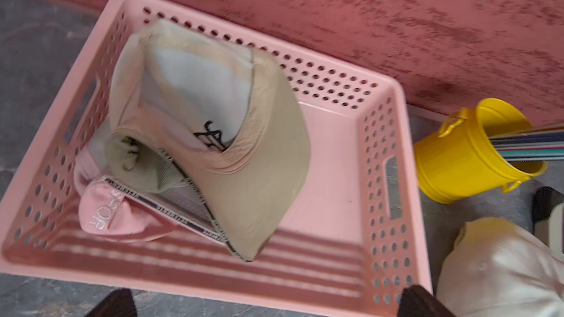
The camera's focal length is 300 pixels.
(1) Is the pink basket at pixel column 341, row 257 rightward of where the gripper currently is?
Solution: Yes
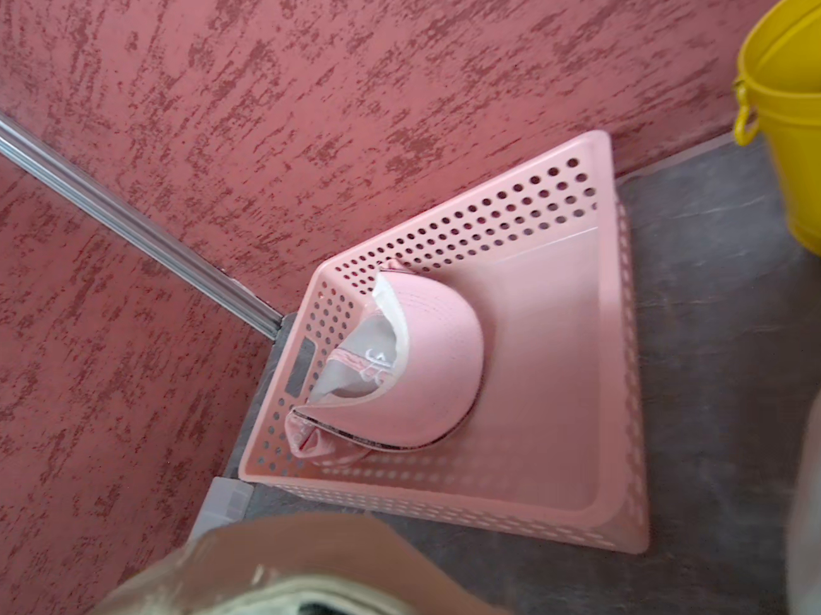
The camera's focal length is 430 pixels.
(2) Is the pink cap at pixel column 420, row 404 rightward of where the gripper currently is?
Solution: Yes
